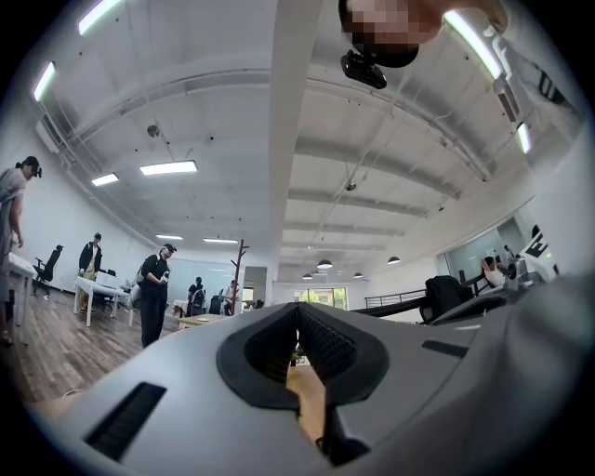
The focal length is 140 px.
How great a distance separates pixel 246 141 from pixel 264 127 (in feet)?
1.540

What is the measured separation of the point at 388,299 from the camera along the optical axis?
5780 millimetres

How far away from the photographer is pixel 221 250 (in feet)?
17.568

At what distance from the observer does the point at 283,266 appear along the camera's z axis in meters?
7.294

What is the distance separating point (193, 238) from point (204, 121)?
4761 millimetres

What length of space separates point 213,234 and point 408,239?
8950mm

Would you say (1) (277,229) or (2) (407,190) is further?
(2) (407,190)

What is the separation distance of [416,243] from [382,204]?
287.7 cm

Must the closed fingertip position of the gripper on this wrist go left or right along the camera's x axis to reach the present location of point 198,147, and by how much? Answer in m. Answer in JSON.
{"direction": "left", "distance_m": 2.082}

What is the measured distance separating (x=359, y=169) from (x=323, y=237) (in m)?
3.202

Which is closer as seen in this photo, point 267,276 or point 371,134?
point 371,134

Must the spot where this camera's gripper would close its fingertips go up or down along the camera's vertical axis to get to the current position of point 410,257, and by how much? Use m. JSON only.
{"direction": "down", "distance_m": 0.917}

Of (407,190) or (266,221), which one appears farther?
(266,221)

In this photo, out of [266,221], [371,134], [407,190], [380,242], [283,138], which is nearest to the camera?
[283,138]

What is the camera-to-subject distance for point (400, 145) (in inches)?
89.43

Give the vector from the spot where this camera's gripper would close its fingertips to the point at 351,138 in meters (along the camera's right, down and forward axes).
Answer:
(1.057, -1.960, 2.199)

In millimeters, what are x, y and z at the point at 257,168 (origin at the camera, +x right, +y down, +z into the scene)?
(-928, -1571, 2989)

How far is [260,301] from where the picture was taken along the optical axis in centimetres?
539.3

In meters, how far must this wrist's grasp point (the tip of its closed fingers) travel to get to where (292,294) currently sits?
7.194

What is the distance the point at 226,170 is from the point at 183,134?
4.086ft

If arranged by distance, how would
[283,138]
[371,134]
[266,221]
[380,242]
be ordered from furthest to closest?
[380,242] → [266,221] → [371,134] → [283,138]

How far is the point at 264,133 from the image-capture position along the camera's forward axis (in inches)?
87.95

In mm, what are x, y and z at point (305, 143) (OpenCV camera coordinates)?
(161, -1835, 2464)

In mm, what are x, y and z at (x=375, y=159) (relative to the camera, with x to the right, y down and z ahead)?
(1728, -1716, 2649)

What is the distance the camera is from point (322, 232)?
222.94 inches

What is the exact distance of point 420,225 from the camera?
195.07 inches

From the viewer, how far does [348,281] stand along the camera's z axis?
23.653 ft
